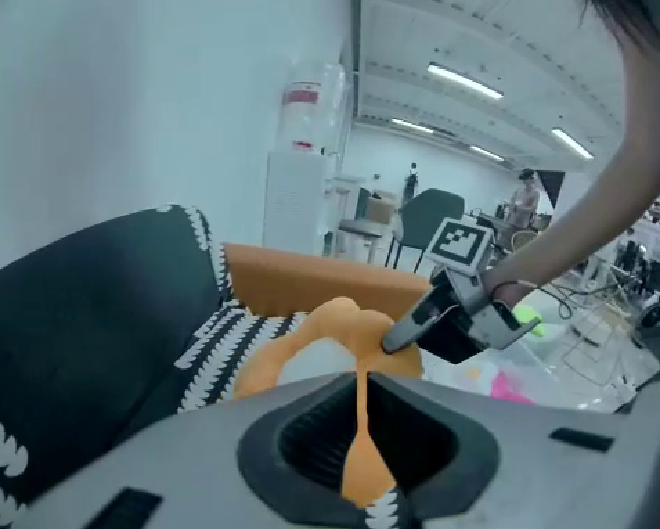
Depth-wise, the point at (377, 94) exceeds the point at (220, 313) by 329 cm.
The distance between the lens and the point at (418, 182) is 493 cm.
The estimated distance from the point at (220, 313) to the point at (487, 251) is 57 cm.
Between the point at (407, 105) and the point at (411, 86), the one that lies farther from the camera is the point at (407, 105).
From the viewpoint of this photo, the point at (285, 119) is 90 cm away.
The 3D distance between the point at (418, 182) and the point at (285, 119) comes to 499 cm.
